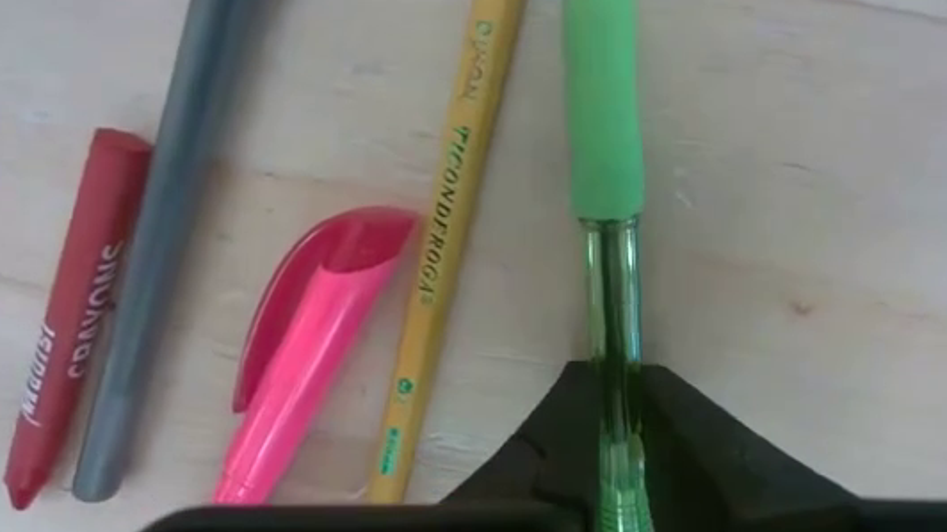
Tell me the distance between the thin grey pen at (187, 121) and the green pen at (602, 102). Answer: 56 mm
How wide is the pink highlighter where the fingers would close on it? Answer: 14 mm
